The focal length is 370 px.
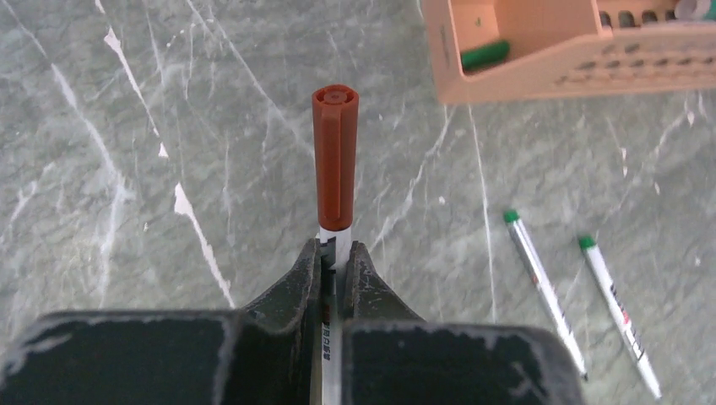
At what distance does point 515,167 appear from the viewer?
280 millimetres

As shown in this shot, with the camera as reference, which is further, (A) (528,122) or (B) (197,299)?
(A) (528,122)

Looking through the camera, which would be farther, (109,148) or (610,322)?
(610,322)

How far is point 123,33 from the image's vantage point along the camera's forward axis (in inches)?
9.71

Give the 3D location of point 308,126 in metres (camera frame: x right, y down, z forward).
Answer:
(-0.034, -0.055, 0.259)

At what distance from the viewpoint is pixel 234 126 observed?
251 millimetres

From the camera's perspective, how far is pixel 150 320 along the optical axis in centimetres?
3.4

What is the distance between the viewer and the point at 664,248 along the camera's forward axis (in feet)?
0.957

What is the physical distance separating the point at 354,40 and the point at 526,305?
235mm

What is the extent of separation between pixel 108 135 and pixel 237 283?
129 millimetres

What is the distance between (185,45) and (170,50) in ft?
0.035

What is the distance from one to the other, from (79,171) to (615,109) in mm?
405

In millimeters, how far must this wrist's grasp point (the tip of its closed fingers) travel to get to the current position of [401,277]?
118

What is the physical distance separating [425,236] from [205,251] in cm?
15.0

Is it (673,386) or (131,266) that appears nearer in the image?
(131,266)

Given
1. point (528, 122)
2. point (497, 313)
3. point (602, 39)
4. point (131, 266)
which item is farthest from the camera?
point (528, 122)

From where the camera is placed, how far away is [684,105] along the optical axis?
12.30 inches

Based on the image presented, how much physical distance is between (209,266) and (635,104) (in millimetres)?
361

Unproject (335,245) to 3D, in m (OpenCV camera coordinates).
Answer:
(-0.007, 0.013, 0.122)

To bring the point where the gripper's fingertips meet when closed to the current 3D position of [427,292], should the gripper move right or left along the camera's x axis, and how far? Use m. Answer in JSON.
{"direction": "right", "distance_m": 0.056}

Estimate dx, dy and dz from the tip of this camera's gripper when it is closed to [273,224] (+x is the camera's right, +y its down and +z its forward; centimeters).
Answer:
(-5.1, -0.4, 9.7)

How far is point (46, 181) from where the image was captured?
0.748ft

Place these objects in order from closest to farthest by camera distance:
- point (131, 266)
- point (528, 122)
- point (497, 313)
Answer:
point (131, 266)
point (497, 313)
point (528, 122)

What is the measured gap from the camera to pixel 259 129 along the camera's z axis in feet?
0.830

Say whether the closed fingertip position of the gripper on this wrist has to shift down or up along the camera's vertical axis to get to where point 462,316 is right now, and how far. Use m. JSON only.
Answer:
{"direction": "down", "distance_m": 0.062}

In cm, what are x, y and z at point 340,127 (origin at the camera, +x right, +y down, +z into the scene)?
(-0.4, -2.0, 9.4)

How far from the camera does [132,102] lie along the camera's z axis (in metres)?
0.242
